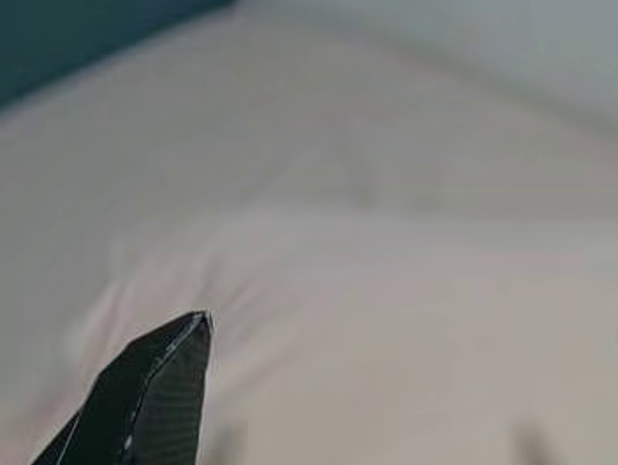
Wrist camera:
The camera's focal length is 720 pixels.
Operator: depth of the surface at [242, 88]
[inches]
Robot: Around 33.5 inches.
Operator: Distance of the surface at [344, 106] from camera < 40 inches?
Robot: Yes.
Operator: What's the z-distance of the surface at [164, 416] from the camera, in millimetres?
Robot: Around 90 millimetres.
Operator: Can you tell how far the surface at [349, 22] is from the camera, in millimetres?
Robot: Around 883 millimetres.
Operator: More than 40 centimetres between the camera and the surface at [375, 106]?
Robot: Yes.
